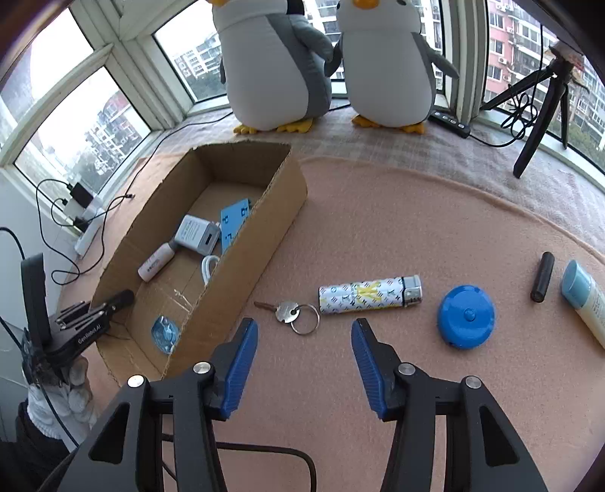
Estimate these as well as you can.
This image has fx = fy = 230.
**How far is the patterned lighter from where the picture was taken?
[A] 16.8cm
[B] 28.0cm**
A

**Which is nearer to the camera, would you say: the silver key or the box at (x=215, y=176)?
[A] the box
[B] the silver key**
B

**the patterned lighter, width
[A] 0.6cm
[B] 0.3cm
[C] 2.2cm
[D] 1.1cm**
C

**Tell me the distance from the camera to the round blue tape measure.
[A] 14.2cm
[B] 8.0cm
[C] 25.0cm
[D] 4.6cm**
A

